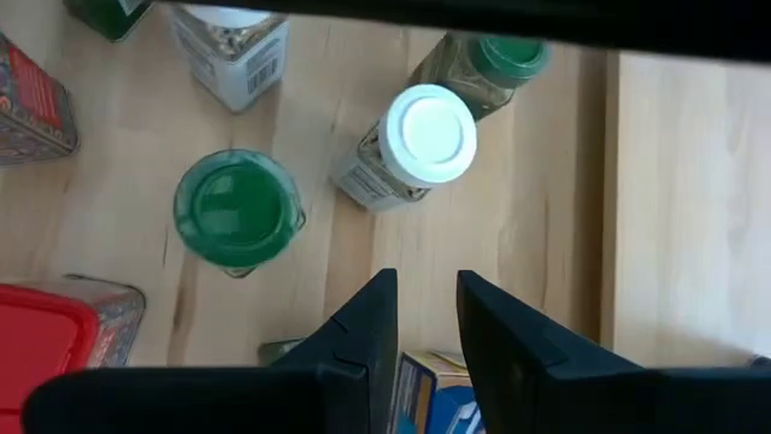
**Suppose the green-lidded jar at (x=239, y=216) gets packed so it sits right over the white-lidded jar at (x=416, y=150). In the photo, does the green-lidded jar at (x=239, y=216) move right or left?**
right

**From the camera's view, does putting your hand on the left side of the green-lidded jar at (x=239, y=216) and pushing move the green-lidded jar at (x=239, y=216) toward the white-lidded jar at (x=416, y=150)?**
yes

